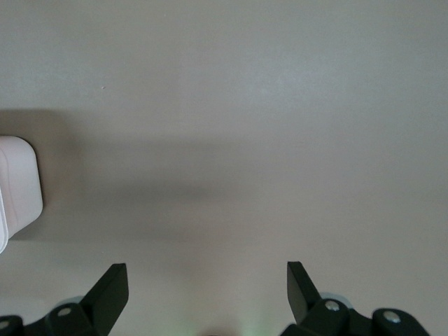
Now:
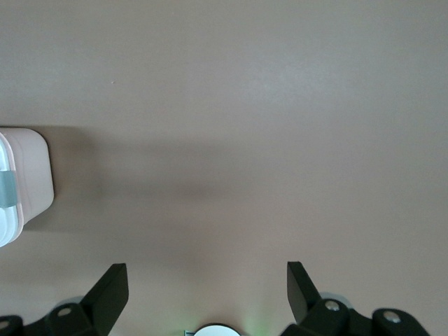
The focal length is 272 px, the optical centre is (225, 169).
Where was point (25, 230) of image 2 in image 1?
[11, 242]
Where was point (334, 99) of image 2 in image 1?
[334, 103]
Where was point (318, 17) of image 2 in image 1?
[317, 19]
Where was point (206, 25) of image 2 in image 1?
[200, 27]
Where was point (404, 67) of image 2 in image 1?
[406, 70]
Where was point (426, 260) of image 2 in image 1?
[429, 268]
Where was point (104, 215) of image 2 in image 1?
[96, 225]
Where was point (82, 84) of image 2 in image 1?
[71, 88]
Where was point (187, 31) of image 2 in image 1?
[181, 33]
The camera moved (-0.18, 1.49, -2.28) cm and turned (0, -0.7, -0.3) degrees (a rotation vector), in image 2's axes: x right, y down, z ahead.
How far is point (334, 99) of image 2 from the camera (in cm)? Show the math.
Same point in image 1: (334, 103)
Lens distortion: small
Corrected for the turn = (334, 103) rotated by (0, 0.7, 0.3) degrees = (338, 103)
Parallax in x = 338 - 334 = 4 px, too small to triangulate
Estimated depth ≈ 55.3 cm
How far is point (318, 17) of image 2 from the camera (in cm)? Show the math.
Same point in image 1: (317, 19)
Lens distortion: small
Corrected for the turn = (317, 19) rotated by (0, 0.7, 0.3) degrees = (322, 19)
Parallax in x = 322 - 318 = 4 px, too small to triangulate
Estimated depth ≈ 52.1 cm
